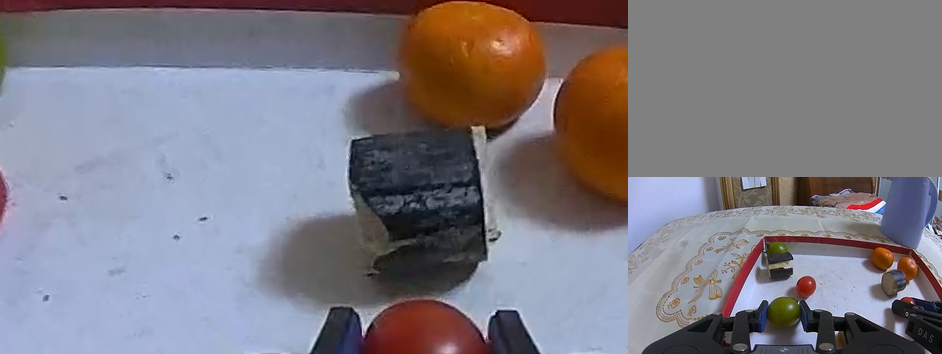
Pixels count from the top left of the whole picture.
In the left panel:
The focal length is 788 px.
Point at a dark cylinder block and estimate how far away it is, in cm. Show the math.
Pixel: (423, 204)
Edges: (355, 212), (485, 201)
Span in pixels = √((485 - 355)² + (212 - 201)²) = 130 px
Real span ≈ 2.9 cm
Depth = focal length × real span / span in pixels = 788 × 2.9 / 130 = 17.6 cm
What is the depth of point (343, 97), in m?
0.26
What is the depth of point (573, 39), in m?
0.26
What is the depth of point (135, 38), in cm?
27.8
